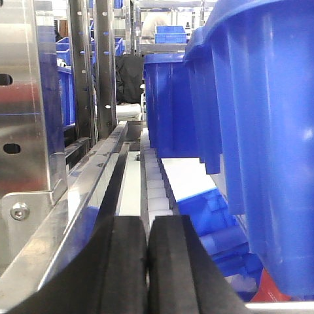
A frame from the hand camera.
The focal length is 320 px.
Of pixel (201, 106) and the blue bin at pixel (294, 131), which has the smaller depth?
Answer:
the blue bin at pixel (294, 131)
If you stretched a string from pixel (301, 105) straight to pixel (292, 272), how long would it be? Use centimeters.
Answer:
about 9.5 cm
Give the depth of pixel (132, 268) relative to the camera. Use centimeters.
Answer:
about 8.2 cm
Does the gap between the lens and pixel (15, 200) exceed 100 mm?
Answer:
yes
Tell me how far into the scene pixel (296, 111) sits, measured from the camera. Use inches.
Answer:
about 6.7 in
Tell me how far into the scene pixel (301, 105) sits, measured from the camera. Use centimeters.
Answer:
about 16.8 cm
